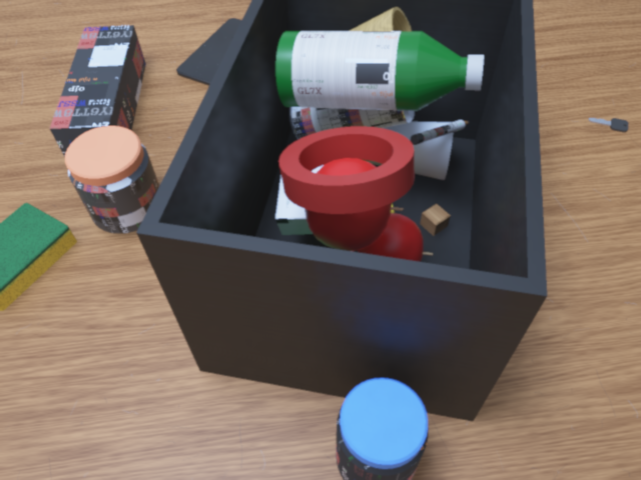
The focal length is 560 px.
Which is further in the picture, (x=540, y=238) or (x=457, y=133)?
(x=457, y=133)

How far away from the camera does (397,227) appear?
550 millimetres

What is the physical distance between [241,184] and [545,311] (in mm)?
334

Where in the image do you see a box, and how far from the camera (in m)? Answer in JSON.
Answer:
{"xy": [100, 84], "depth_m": 0.707}

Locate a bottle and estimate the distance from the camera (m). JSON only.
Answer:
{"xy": [370, 70], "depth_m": 0.488}

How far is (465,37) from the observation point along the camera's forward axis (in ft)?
2.015

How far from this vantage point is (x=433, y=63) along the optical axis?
0.482 meters

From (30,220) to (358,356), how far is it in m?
0.407

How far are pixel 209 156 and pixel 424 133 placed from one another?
0.241 metres

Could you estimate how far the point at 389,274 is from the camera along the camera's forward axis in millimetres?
348

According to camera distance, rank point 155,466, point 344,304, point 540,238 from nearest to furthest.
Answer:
point 540,238
point 344,304
point 155,466

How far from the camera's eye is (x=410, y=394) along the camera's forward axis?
0.422 meters

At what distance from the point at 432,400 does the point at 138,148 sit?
38.8 cm

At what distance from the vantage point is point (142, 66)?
0.818m

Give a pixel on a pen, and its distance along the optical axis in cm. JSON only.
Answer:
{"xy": [438, 132], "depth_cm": 59.9}

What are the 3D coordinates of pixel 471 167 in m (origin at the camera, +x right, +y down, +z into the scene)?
(0.186, -0.090, 0.696)

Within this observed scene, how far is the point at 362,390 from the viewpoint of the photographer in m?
0.425

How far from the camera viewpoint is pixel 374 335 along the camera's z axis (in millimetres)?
416

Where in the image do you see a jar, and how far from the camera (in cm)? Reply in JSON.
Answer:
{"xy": [112, 177], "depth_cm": 57.5}

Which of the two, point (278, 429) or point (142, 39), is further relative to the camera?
point (142, 39)

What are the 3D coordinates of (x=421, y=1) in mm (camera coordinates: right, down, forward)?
(106, -251, 592)
